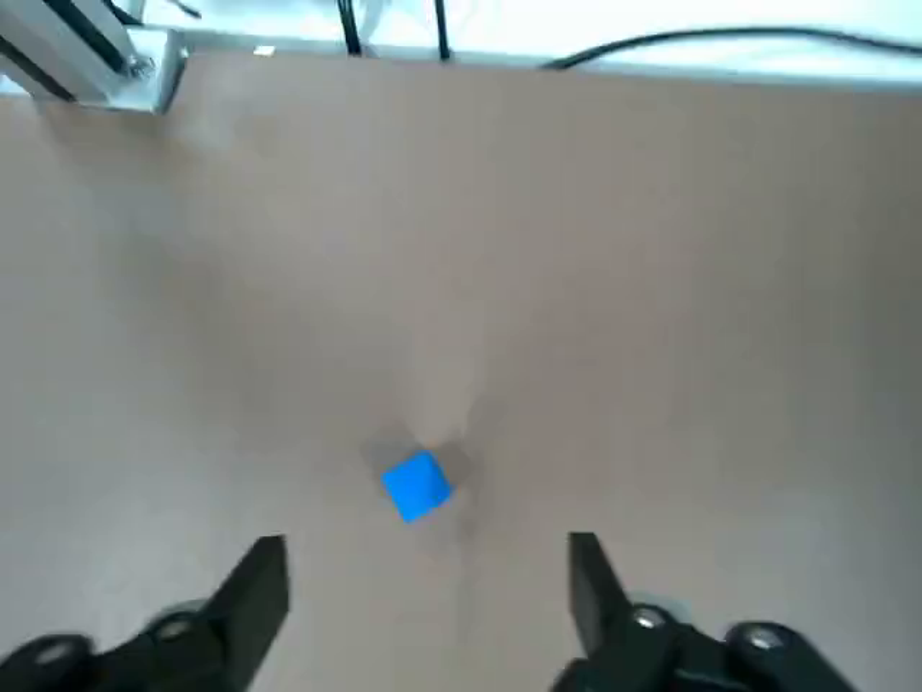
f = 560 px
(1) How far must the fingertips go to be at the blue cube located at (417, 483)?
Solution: 66mm
